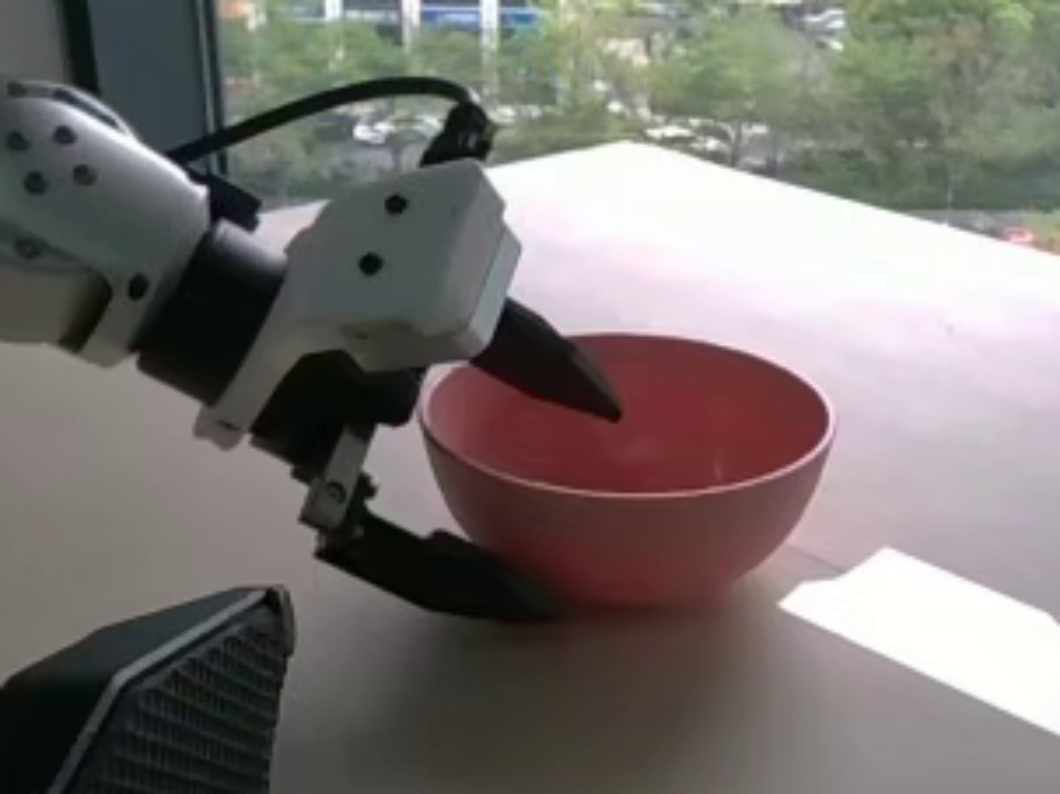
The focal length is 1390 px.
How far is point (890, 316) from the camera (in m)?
0.691
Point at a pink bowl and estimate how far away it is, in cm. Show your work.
Position in the image: (666, 505)
Endpoints: (435, 472), (820, 472)
Span in the image = 820 − 435 = 385 px
Physical span ≈ 11.5 cm
Depth = focal length × physical span ÷ span in the image = 1390 × 11.5 ÷ 385 = 41.5 cm
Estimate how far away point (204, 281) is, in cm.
34.4
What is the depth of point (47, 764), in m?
0.070
